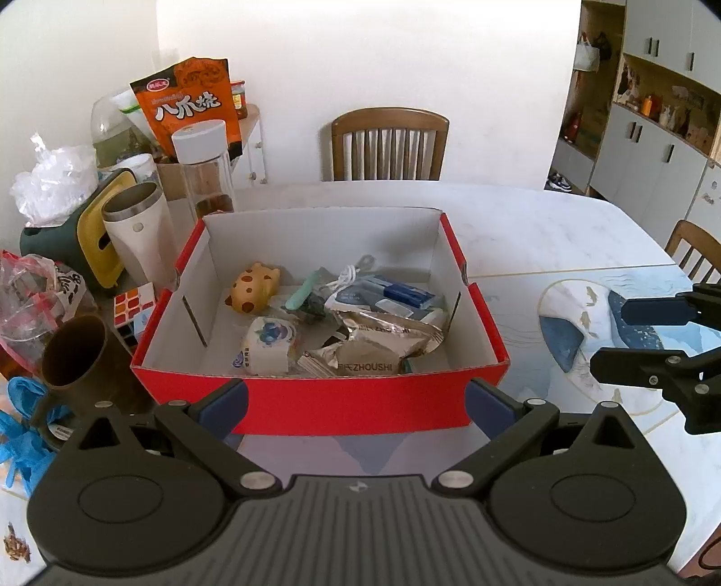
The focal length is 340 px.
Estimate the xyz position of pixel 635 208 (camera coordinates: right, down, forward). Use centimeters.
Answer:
(203.0, -67.6, 177.7)

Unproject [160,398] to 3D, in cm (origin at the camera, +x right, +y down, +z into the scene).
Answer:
(-16.2, 8.0, 23.5)

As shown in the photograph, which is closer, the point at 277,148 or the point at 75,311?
the point at 75,311

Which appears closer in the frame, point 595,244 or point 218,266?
point 218,266

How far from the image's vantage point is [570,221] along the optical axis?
597mm

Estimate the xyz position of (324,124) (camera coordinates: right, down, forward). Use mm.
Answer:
(-121, -640, 1111)

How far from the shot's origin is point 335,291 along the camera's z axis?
0.365 metres

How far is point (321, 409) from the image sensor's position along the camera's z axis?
9.59 inches

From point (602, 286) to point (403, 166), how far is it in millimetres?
930

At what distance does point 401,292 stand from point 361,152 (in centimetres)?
94.6

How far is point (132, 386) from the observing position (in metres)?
0.262

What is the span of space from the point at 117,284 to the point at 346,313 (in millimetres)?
356

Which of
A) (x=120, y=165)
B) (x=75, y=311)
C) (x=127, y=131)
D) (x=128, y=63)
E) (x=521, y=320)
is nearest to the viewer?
(x=75, y=311)

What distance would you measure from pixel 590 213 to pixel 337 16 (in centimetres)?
97.8

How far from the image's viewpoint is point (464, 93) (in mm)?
1069

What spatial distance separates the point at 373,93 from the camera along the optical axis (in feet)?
3.439

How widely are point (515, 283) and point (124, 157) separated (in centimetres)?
79.5

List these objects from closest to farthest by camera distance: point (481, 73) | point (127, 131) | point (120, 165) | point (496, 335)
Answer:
point (496, 335) → point (120, 165) → point (127, 131) → point (481, 73)

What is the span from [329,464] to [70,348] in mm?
282

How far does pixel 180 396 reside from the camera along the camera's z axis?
0.228 metres

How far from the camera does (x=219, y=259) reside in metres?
0.386

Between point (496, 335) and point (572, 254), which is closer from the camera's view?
point (496, 335)

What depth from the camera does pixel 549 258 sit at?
49.6 cm
